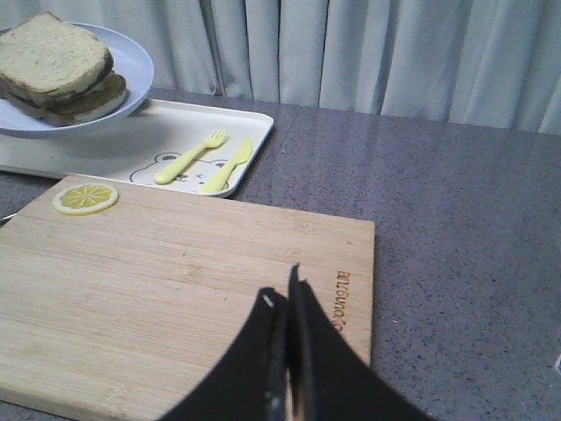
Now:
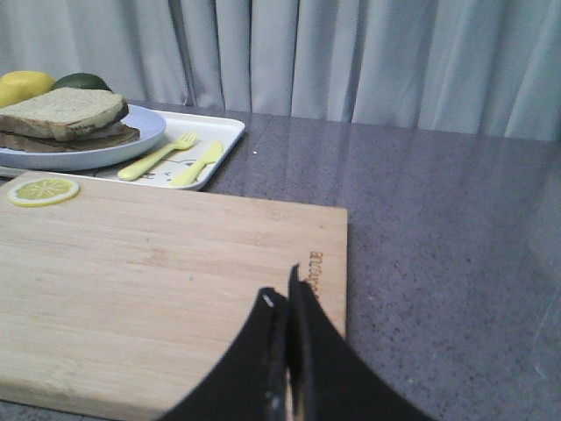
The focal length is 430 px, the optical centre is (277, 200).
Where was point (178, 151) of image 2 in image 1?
[209, 149]
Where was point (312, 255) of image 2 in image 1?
[339, 275]
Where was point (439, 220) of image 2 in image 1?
[466, 233]
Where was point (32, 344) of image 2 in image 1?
[86, 365]
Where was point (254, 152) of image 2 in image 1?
[283, 150]
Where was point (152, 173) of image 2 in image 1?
[185, 175]
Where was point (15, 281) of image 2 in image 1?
[66, 297]
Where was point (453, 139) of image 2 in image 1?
[485, 134]
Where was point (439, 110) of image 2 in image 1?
[472, 104]
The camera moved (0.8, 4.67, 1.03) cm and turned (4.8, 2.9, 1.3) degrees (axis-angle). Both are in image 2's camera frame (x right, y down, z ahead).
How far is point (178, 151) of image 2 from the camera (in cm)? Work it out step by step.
In image 1: (209, 149)
Lens distortion: small
Without the rotation = (209, 149) rotated by (-4.8, -2.9, -1.3) degrees = (186, 187)
Shift in y = 187 - 151 = 36 px
Pixels from centre = 187 - 200 = -13 px
Depth = (focal length · move down - pixels from centre · move ahead) / shift = (430 · 4.67 - (-13) · 1.03) / 36 = (2008.1 - (-13.39)) / 36 = 2021.49 / 36 = 56.2 cm
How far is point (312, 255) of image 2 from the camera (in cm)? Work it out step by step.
In image 1: (339, 275)
Lens distortion: small
Without the rotation = (339, 275) rotated by (-4.8, -2.9, -1.3) degrees = (320, 311)
Shift in y = 311 - 255 = 56 px
Pixels from centre = 311 - 200 = 111 px
Depth = (focal length · move down - pixels from centre · move ahead) / shift = (430 · 4.67 - 111 · 1.03) / 56 = (2008.1 - 114.33) / 56 = 1893.77 / 56 = 33.8 cm
